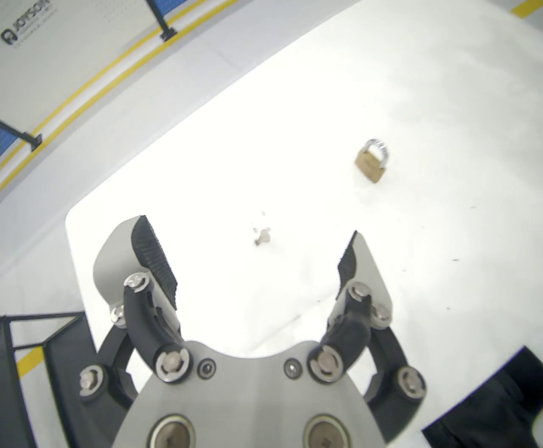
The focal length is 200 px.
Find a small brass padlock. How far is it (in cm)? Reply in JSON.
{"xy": [370, 165], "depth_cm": 26.9}
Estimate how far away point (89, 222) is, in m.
0.394
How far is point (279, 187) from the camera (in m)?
0.318
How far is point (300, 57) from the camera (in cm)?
38.0
